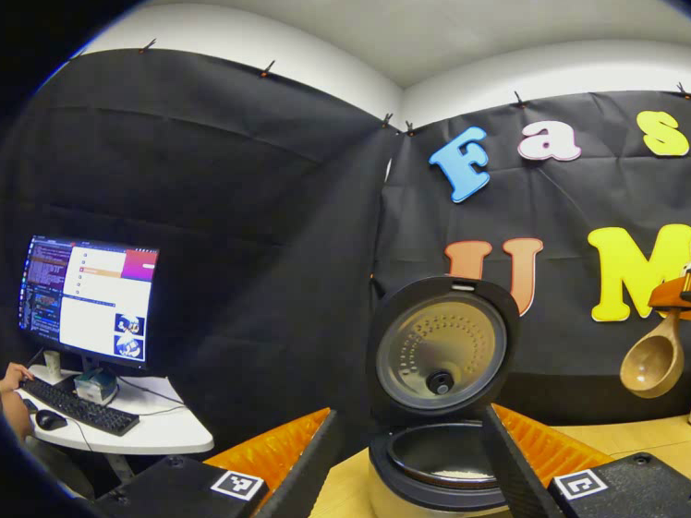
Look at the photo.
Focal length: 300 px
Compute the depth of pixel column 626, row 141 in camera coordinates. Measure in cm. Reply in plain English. The camera is separated from pixel column 626, row 141 by 52.4 centimetres.
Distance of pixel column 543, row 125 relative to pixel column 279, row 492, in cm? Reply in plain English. The distance from pixel column 279, row 492 to pixel column 543, row 125 is 119.7 centimetres.
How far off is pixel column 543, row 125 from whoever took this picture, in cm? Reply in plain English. Pixel column 543, row 125 sits 77.7 centimetres from the camera.
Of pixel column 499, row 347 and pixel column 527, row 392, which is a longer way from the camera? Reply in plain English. When pixel column 499, row 347 and pixel column 527, row 392 are compared by camera distance, the farther is pixel column 527, row 392.
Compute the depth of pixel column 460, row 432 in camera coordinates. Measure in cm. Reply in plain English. The distance between the lens and pixel column 460, row 432 is 31.5 centimetres.
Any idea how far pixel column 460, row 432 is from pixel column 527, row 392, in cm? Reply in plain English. The actual distance between pixel column 460, row 432 and pixel column 527, row 392 is close to 42.8 centimetres.
